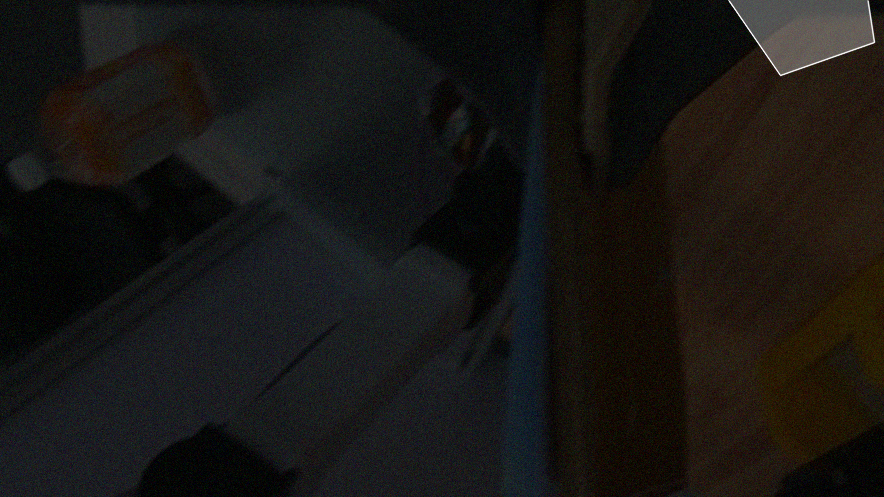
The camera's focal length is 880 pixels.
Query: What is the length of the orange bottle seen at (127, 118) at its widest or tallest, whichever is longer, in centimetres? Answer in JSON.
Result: {"answer_cm": 19.7}
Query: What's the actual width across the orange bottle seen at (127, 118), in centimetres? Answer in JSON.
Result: {"answer_cm": 10.7}
